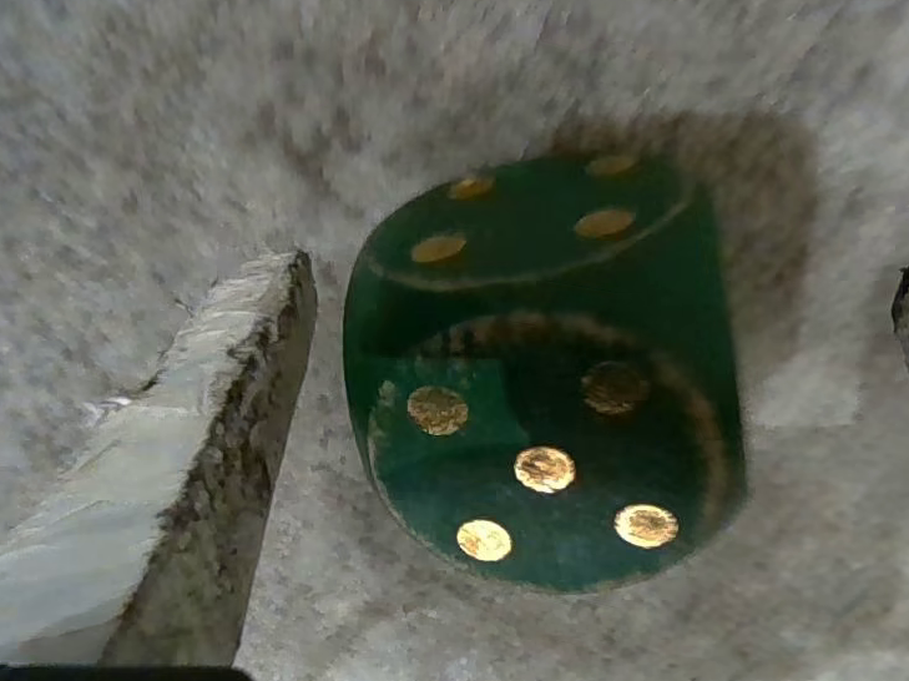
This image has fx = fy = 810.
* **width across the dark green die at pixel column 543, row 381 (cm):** 5
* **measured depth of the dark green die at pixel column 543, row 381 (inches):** 4
